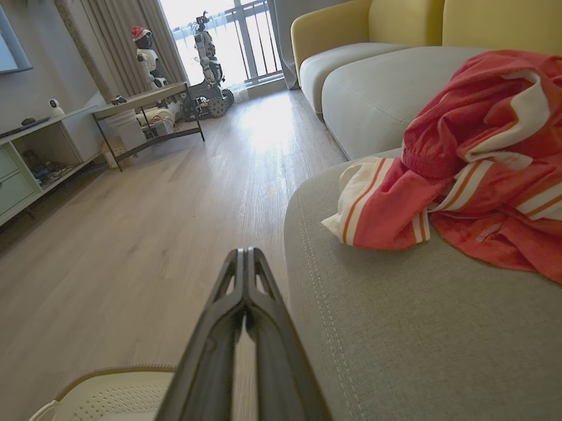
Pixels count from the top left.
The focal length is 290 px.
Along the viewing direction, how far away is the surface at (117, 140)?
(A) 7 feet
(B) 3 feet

A

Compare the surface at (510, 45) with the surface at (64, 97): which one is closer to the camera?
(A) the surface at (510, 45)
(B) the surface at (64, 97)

A

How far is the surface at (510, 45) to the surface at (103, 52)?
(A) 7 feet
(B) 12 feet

B

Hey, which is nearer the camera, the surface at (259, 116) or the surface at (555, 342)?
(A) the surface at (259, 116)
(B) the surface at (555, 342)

B

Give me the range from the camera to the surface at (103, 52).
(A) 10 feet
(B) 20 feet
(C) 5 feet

A

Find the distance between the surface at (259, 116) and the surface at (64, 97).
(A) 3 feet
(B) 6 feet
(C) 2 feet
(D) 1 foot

B

